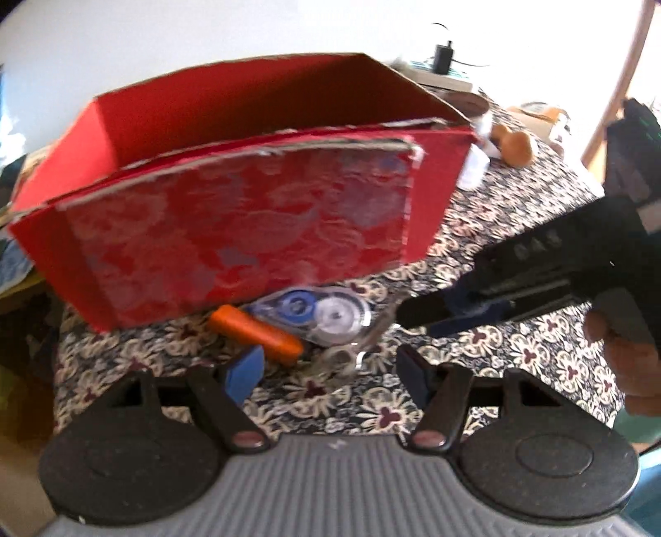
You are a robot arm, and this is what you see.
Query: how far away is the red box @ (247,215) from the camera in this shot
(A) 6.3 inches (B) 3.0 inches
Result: (A) 6.3 inches
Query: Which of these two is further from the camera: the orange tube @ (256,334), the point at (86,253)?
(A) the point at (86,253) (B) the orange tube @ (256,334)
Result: (B) the orange tube @ (256,334)
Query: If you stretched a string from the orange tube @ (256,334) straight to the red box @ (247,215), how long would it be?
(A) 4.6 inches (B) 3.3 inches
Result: (B) 3.3 inches
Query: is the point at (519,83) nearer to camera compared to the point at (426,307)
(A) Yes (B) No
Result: (B) No
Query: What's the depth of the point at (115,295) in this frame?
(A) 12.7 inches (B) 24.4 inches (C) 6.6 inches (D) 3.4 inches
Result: (C) 6.6 inches
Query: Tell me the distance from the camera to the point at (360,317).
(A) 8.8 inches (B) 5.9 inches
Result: (A) 8.8 inches
